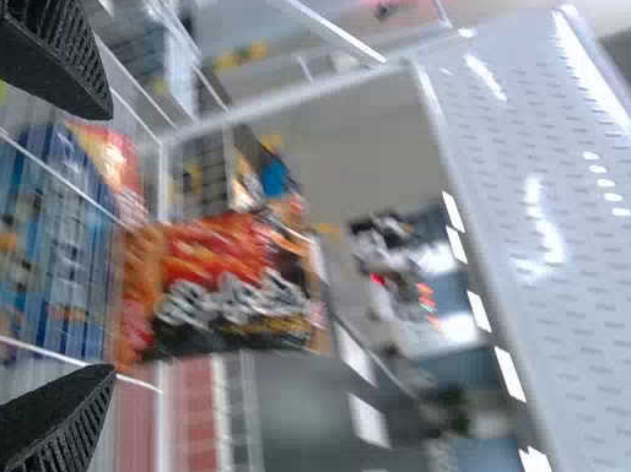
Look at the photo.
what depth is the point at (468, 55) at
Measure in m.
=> Close to 0.565 meters.
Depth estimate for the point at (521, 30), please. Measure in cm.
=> That's 55.8 centimeters.
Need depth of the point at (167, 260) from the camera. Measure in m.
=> 0.460 meters or so.
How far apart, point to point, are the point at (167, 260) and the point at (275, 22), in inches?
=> Around 88.2 inches.
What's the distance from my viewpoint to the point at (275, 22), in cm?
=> Roughly 241.4 centimeters.
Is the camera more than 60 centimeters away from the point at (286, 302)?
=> No
